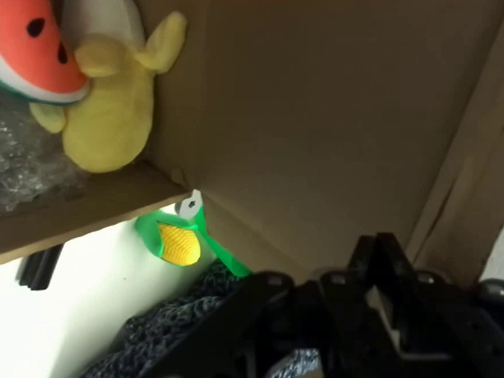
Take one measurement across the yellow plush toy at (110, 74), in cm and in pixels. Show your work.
True size ≈ 5.8 cm
Edges: (78, 47), (154, 110)
Size in the image = √((154 − 78)² + (110 − 47)²) = 99 px
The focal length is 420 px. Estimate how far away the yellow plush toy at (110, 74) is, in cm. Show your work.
Distance from the camera = focal length × true size ÷ size in the image = 420 × 5.8 ÷ 99 = 24.6 cm
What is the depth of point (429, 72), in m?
0.16
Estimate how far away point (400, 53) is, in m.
0.16
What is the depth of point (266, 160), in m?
0.24
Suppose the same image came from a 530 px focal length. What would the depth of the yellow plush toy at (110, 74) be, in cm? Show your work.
Distance from the camera = focal length × true size ÷ size in the image = 530 × 5.8 ÷ 99 = 31.1 cm
